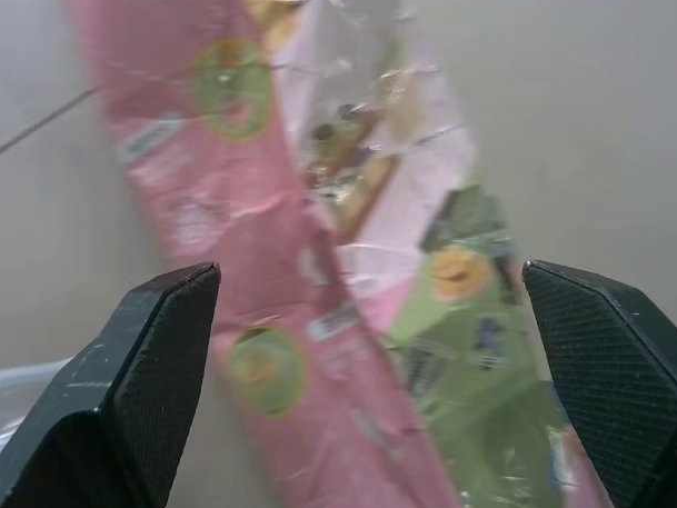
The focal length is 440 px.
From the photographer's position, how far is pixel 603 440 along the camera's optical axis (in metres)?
0.073

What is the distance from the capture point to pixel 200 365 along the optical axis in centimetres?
8.8

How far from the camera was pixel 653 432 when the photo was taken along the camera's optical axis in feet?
0.203

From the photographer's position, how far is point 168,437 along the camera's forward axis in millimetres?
70

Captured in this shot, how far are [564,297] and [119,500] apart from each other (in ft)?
0.277

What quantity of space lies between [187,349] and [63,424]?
0.088 ft

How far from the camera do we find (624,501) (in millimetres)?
67

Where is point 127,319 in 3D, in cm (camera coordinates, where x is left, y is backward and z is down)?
(3.4, -6.9, 1.0)

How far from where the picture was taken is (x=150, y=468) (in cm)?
6.5

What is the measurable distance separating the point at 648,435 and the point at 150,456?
0.241ft

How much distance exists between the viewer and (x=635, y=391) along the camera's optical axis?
6.5 centimetres

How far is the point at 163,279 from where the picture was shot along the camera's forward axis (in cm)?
8.5

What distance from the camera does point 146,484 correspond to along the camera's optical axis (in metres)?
0.063

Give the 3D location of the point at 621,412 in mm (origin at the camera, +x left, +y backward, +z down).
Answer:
(-45, -68, 25)

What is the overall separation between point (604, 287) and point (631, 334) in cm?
1.3

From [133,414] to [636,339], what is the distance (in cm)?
7.5

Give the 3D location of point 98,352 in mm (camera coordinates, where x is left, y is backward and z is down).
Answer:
(35, -63, 15)
